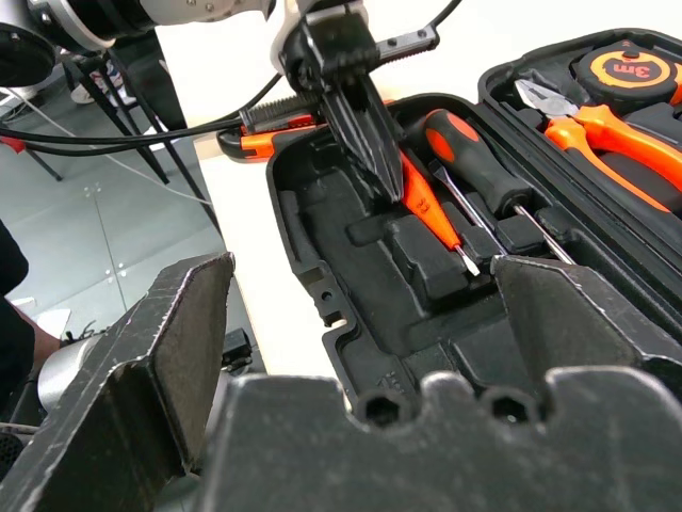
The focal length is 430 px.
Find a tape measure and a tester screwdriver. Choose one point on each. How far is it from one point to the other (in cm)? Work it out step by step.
Tape measure: at (621, 75), depth ≈ 26.3 cm
Tester screwdriver: at (455, 143), depth ≈ 24.7 cm
Offset in the image plane ≈ 11.9 cm
Depth offset = 26.3 − 24.7 = 1.6 cm
Total distance = √(offset in the image plane² + depth offset²) = √(11.9² + 1.6²) = 12.0 cm
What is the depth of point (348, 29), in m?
0.226
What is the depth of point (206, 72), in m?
0.408
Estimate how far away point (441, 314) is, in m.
0.204
